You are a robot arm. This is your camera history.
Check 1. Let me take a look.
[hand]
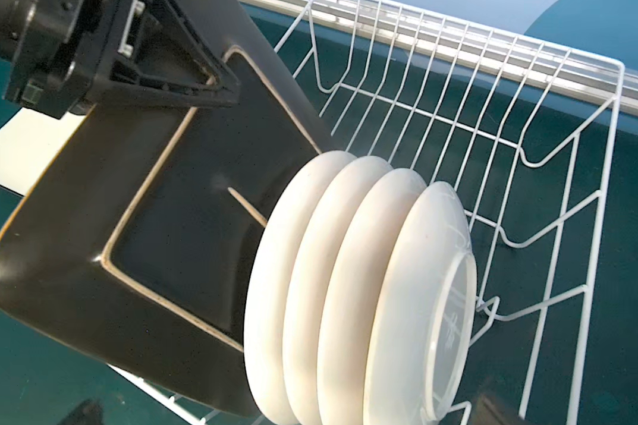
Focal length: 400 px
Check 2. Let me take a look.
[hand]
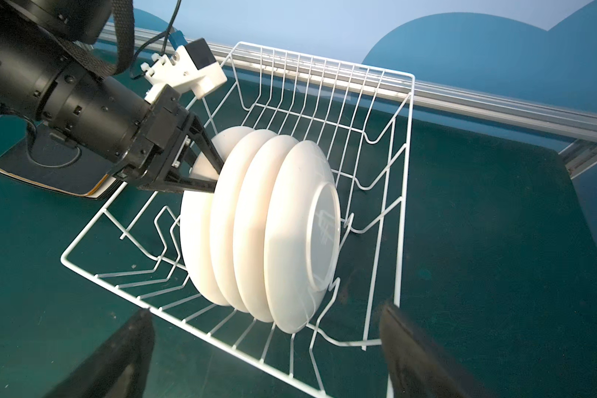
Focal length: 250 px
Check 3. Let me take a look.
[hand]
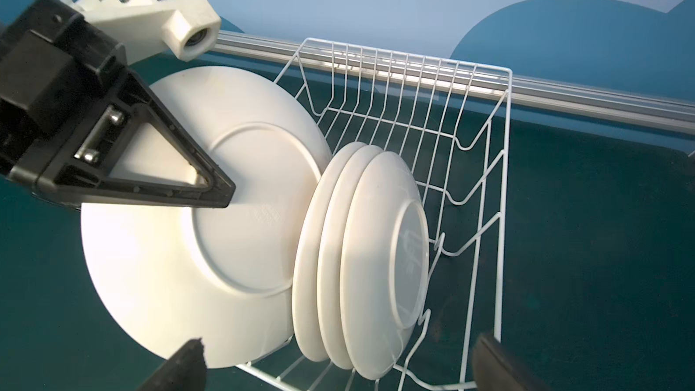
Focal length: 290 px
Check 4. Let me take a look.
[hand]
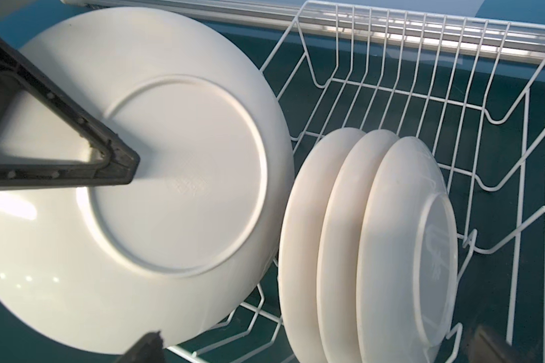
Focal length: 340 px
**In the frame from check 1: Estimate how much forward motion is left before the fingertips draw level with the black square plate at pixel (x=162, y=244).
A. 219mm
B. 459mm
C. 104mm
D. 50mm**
C. 104mm

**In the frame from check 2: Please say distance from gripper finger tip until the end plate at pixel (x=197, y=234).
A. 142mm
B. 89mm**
A. 142mm

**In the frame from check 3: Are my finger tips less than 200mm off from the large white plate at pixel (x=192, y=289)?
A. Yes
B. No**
A. Yes

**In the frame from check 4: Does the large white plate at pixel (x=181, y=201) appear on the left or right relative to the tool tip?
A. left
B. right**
A. left

